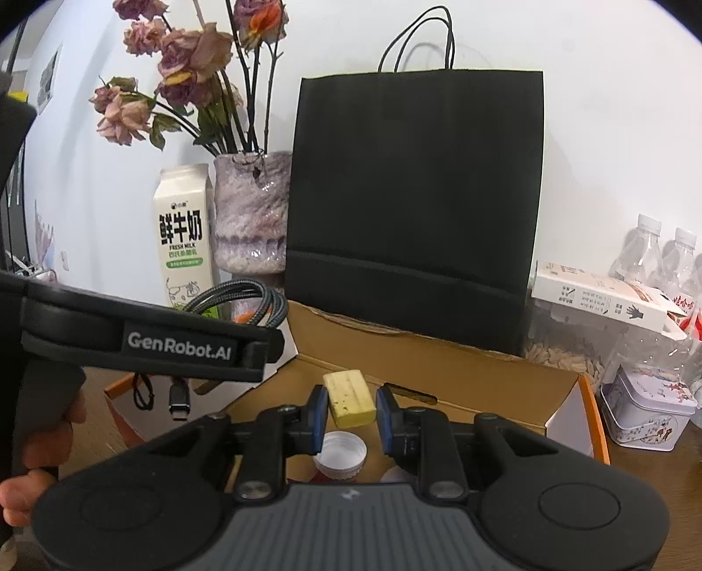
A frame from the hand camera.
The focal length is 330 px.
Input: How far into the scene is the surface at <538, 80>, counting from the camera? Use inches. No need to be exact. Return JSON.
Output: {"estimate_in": 7}
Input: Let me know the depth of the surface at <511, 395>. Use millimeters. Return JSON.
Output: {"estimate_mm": 275}
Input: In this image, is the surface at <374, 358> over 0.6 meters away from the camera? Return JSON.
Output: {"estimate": false}
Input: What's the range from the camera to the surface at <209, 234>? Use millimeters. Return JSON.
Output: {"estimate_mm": 376}
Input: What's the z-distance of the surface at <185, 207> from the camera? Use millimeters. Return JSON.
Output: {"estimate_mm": 352}
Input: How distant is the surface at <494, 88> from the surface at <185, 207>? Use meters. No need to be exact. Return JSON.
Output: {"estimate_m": 0.36}
